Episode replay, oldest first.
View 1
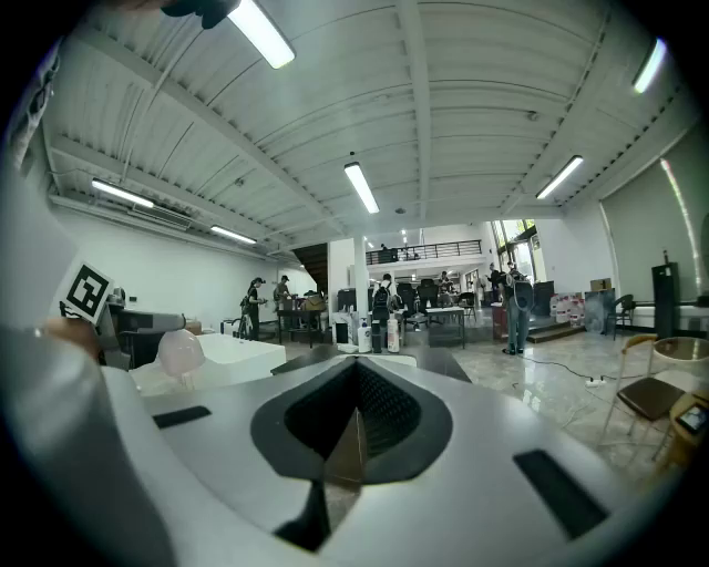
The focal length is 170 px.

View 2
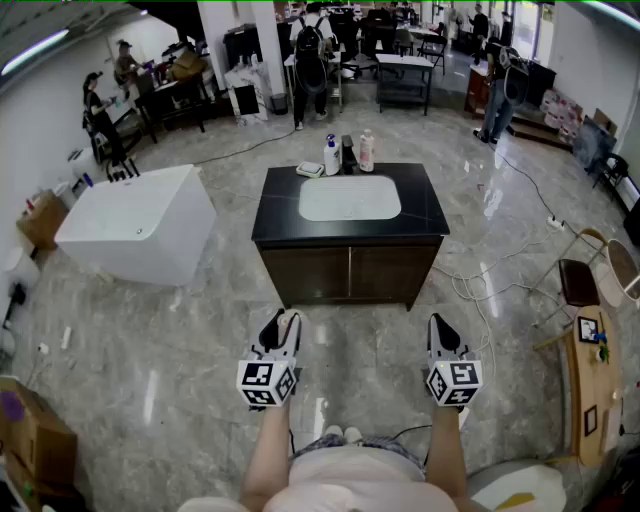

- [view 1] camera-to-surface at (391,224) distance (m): 3.95
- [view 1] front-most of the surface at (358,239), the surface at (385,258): surface at (358,239)
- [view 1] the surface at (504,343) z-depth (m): 2.67
